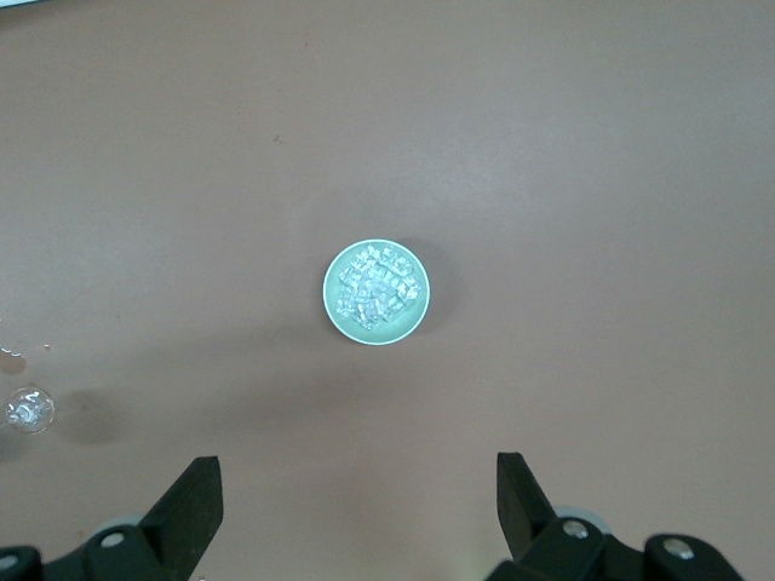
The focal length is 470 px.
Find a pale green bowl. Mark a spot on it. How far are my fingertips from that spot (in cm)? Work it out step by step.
Where the fingertips would meet: pixel (359, 463), depth ~ 16.4 cm
Pale green bowl: pixel (385, 333), depth ~ 61.0 cm
Ahead = object depth - fingertip depth = 61.0 - 16.4 = 44.6 cm
Right of the fingertips ~ 0.5 cm
Down from the fingertips ~ -0.6 cm
Total distance = sqrt(ahead**2 + right**2 + down**2) = sqrt(44.6**2 + 0.5**2 + (-0.6)**2) = 44.6 cm
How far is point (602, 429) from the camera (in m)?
0.657
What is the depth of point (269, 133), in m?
0.622
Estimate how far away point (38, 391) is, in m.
0.668
